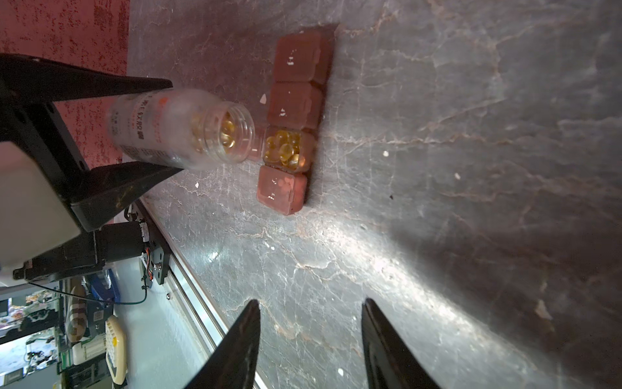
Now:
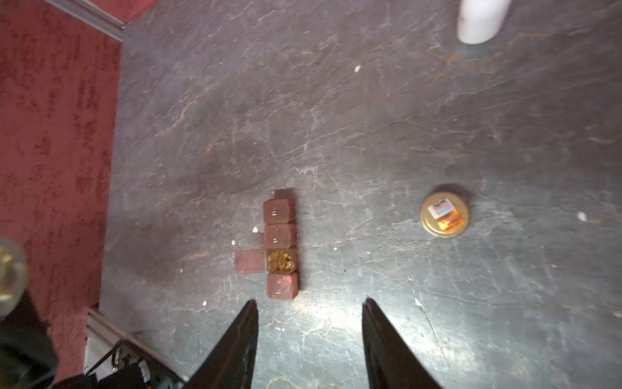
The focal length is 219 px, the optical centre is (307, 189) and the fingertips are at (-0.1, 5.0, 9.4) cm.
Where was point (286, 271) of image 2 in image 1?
[290, 169]
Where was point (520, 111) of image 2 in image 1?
out of view
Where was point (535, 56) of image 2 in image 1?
out of view
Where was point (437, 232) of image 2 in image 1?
out of view
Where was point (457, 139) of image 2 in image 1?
out of view
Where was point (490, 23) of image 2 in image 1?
out of view
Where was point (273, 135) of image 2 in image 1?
out of view
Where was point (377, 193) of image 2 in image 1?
[544, 34]
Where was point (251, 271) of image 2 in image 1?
[247, 159]
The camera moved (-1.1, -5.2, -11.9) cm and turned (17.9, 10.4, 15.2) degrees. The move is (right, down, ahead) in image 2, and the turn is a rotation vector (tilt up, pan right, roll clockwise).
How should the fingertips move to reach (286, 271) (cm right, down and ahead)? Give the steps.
In image 1: (290, 169)
Lens distortion: small
With the camera's turn undone = (290, 169) rotated by (-17.9, -10.4, -15.2) degrees = (253, 249)
Shift in x = 253 - 286 = -33 px
Pixels from centre = 253 - 307 = -54 px
Depth = (focal length * move right - pixels from centre * move ahead) / shift = (219 * (-1.1) - (-54) * (-11.9)) / (-33) = (-240.9 - 642.6) / (-33) = -883.5 / (-33) = 26.8 cm
Right of the camera: about -2.5 cm
Down from the camera: about 9.5 cm
From the fingertips = (right, down, depth) - fingertips = (-2.5, 9.5, 26.8) - (-0.1, 5.0, 9.4) = (-2.4, 4.5, 17.4) cm
Is that point where the fingertips would close? no
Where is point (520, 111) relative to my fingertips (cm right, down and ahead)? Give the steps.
In image 1: out of view, so can't triangulate
Depth by eye: about 18.6 cm
Right of the camera: about 18.2 cm
Down from the camera: about -6.1 cm
From the fingertips = (right, down, depth) - fingertips = (18.2, -6.1, 18.6) - (-0.1, 5.0, 9.4) = (18.3, -11.1, 9.2) cm
Is that point where the fingertips would close? no
